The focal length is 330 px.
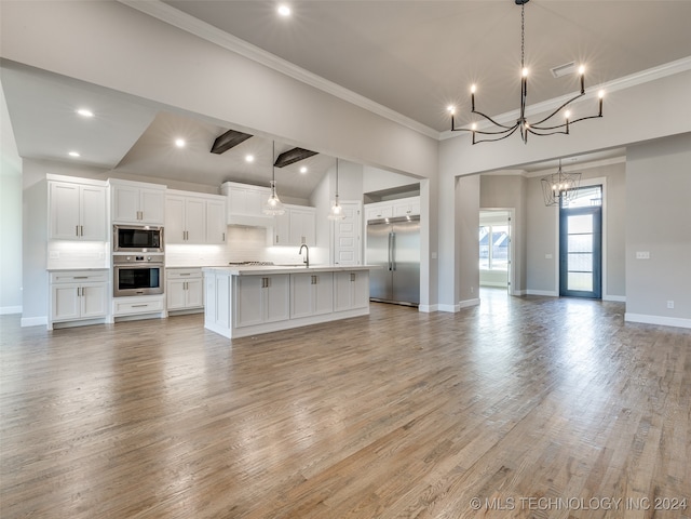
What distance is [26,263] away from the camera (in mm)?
5398

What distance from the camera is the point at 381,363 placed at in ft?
10.9

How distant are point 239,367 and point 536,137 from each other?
530cm

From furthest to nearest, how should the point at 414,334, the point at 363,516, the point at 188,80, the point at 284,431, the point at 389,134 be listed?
the point at 389,134 → the point at 414,334 → the point at 188,80 → the point at 284,431 → the point at 363,516

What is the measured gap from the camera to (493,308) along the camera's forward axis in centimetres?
667

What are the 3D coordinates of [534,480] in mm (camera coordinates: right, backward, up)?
(926, -1608, -1079)

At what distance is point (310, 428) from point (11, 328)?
5.82 meters

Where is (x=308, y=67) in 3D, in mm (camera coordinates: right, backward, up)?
(-455, -4023, 2342)

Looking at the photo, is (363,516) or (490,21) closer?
(363,516)

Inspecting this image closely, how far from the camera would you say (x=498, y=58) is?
3895mm

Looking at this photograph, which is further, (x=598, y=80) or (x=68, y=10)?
(x=598, y=80)

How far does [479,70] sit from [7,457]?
5456 mm

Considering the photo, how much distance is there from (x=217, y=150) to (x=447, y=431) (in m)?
6.28

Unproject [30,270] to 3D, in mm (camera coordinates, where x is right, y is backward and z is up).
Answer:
(-5195, -5434, -187)

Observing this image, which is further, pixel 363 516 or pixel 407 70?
pixel 407 70

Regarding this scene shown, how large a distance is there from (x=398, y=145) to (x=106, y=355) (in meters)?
5.01

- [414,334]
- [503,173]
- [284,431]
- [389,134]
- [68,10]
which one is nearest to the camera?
[284,431]

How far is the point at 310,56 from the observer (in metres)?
3.81

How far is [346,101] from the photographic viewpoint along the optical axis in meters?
4.68

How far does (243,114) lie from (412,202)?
4198mm

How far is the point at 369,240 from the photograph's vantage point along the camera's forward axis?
25.4 ft

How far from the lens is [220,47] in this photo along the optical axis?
3.44 metres

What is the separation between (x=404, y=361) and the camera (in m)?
3.38
